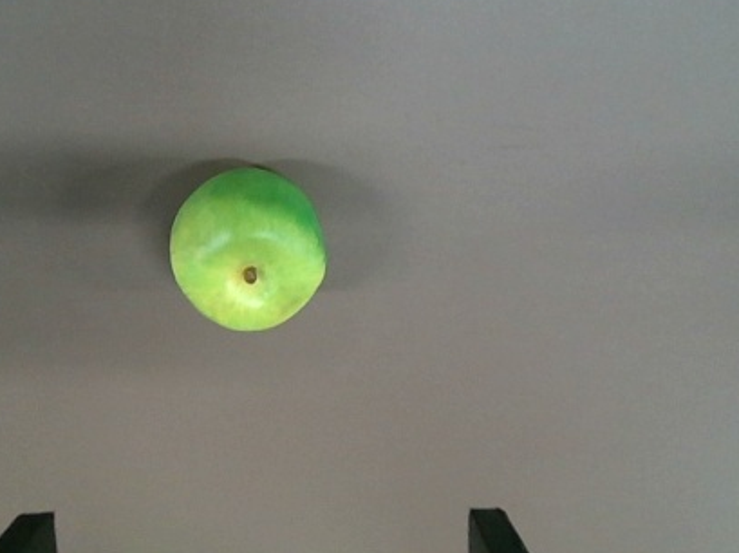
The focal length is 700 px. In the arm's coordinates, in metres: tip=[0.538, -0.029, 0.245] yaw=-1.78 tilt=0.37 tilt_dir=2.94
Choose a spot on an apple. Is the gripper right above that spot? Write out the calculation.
Apple: at (246, 246)
Going straight down, the gripper lands at: (280, 192)
Gap right in the image ≈ -0.017 m
Gap up in the image ≈ -0.018 m
Image right, in the arm's axes = (cos(yaw), sin(yaw)) = (cos(-1.78), sin(-1.78)) = (-0.208, -0.978)
Image up, in the arm's axes = (-sin(yaw), cos(yaw)) = (0.978, -0.208)
Move = gap right × image right + gap up × image up = -0.017 × (-0.208, -0.978) + (-0.018) × (0.978, -0.208) = (-0.014, 0.020) m
Goal = tip + move = (0.538, -0.029) + (-0.014, 0.020) = (0.524, -0.009) m
Distance to move = √((-0.014)² + 0.020²) = 0.024 m
Lined up (within 0.02 m)? 0.024 ≥ 0.02, so no
